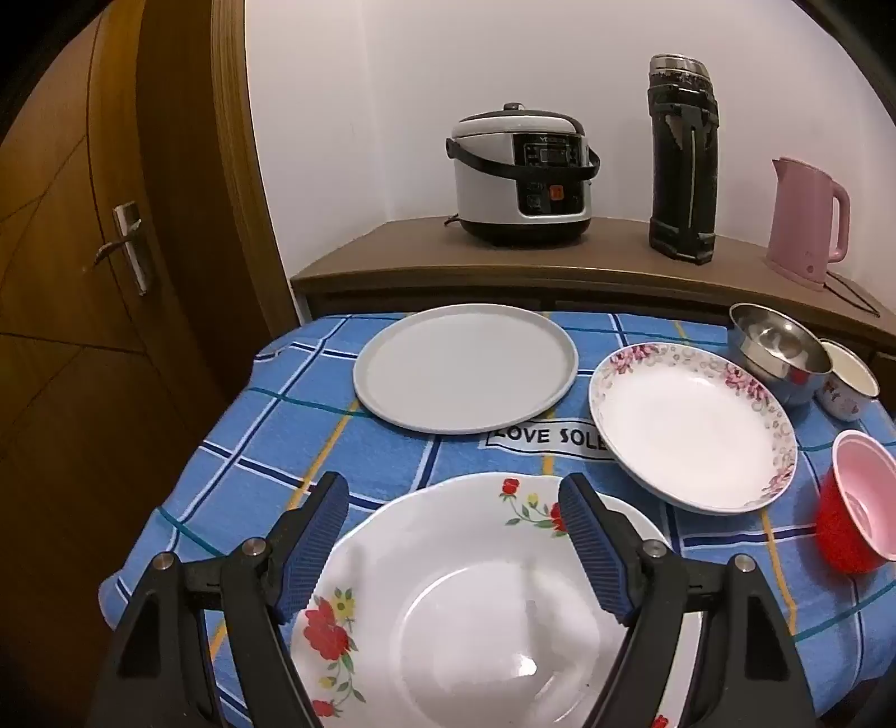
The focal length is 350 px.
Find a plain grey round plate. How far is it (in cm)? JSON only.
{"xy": [465, 367], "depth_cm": 30.8}
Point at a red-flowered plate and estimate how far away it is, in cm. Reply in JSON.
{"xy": [449, 605], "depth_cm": 14.3}
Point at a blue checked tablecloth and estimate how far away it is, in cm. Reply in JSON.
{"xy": [267, 448], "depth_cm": 24.5}
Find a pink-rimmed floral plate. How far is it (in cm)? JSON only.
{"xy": [689, 426], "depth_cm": 21.6}
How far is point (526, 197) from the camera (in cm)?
39.9
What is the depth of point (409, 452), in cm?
23.4
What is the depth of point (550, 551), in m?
0.154
